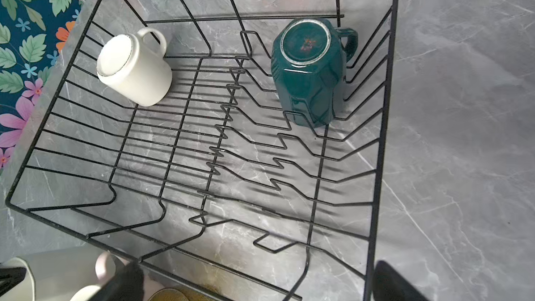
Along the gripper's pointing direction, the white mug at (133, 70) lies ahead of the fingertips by 29.1 centimeters.
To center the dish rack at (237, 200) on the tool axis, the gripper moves 1.9 centimeters to the left and 13.4 centimeters down.
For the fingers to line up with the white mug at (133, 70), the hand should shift 17.1 centimeters to the left.
